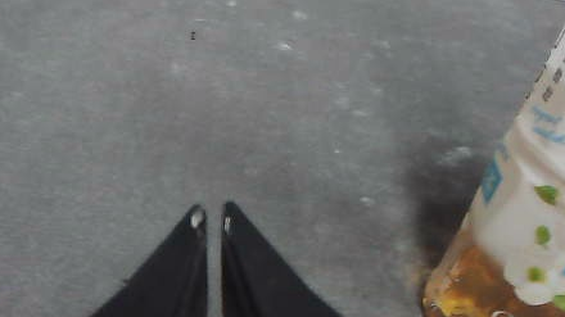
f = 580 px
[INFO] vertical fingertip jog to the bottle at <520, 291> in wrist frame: 9 centimetres down
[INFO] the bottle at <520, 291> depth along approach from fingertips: 8 centimetres
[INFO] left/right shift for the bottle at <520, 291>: 12 centimetres to the right
